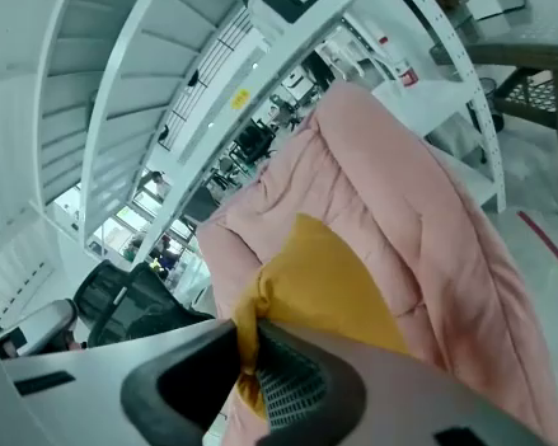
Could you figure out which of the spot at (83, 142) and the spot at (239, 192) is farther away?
The spot at (83, 142).
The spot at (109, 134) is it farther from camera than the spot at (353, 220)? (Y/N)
Y.
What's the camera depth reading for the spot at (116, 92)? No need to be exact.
466mm.
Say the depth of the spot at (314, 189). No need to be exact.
463mm.
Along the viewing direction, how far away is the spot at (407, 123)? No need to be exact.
516mm.
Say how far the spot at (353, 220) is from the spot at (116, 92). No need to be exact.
891mm.
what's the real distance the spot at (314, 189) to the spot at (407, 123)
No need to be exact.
395mm.
